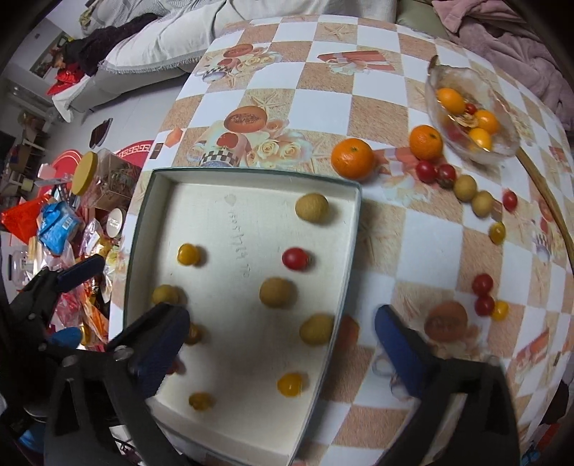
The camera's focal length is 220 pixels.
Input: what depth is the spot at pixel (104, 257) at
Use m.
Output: 0.408m.
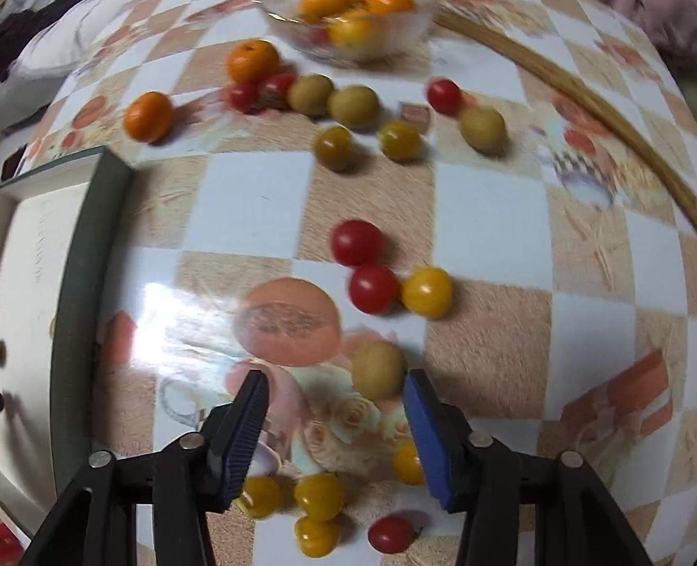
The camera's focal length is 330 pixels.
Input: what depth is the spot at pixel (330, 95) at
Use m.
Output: 0.160m.
